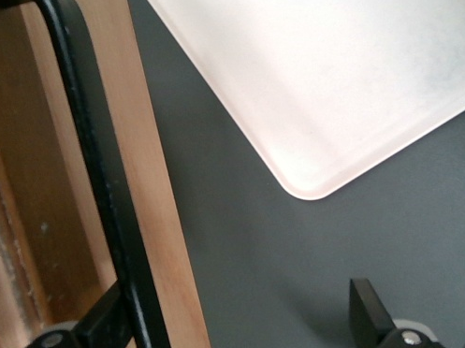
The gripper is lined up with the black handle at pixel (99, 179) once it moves 4.5cm left and 5.1cm up.
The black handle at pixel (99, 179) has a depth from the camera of 12.2cm.
